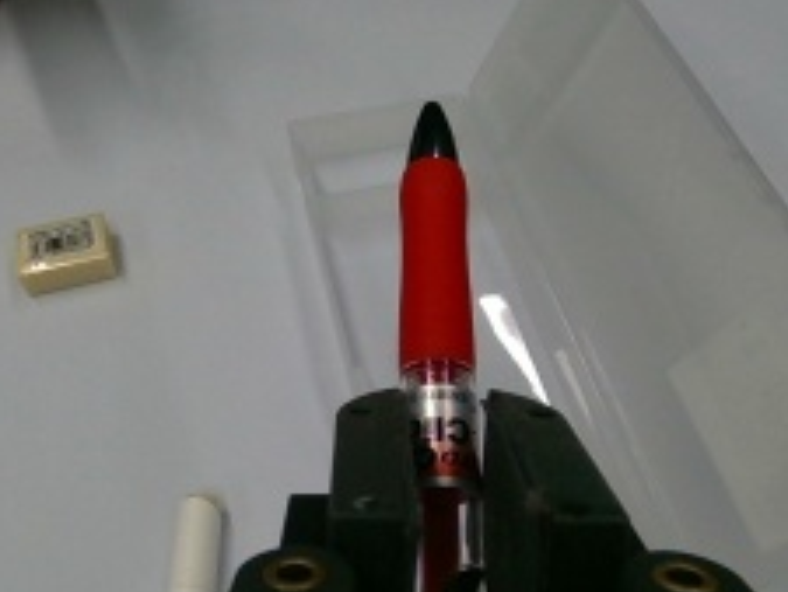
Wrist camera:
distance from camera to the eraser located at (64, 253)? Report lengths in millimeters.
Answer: Roughly 269 millimeters from the viewpoint.
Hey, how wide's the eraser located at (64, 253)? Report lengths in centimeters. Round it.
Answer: Around 3 centimeters, I'd say.
